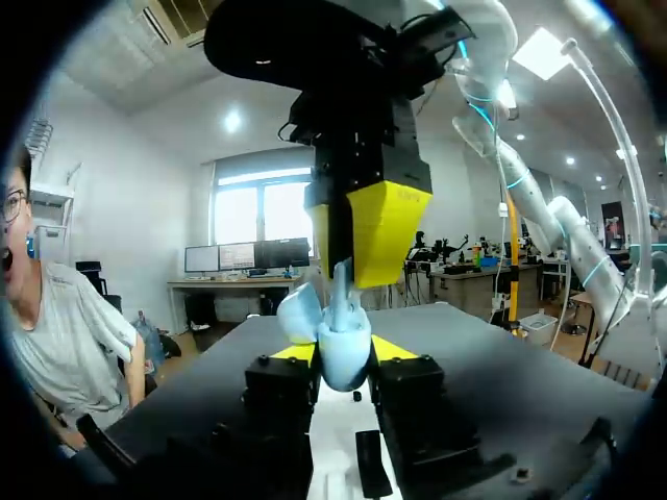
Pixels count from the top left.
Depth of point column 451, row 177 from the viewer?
Roughly 2666 millimeters.
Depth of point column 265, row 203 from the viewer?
Roughly 2865 millimeters.
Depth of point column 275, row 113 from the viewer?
Roughly 2029 millimeters.
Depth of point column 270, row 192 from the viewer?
Roughly 2871 millimeters.
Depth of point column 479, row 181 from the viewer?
Roughly 2649 millimeters.
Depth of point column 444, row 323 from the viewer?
Roughly 506 millimeters.
